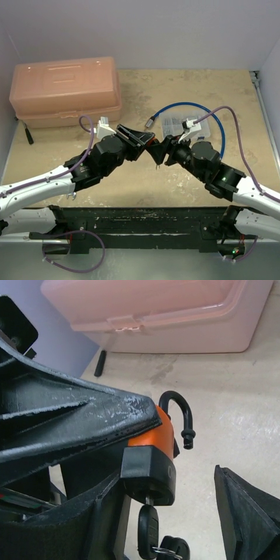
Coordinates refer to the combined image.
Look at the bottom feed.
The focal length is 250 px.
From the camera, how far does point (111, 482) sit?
0.112 metres

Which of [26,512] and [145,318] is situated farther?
[145,318]

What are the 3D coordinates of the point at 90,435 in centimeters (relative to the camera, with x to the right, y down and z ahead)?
(-2.2, 0.7, 11.9)

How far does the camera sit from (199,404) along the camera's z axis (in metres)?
0.434

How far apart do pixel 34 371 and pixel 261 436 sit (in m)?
0.302

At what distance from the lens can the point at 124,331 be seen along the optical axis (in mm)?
499

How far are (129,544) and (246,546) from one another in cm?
35.5

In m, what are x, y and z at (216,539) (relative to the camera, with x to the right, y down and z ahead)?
(0.099, 0.157, 0.316)

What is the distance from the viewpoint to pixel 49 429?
130 mm

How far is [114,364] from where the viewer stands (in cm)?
65.9

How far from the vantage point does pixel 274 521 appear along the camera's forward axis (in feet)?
0.199

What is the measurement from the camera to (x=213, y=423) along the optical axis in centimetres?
39.9

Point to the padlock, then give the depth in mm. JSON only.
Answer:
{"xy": [156, 445], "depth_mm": 121}

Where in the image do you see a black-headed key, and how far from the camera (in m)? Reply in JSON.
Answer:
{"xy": [147, 528], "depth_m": 0.119}

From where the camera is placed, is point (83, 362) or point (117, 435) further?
point (83, 362)

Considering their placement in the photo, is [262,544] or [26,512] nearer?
[262,544]

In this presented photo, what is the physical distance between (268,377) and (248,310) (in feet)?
0.360

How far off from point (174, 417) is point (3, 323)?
0.307 metres

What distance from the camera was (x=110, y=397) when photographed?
130 millimetres
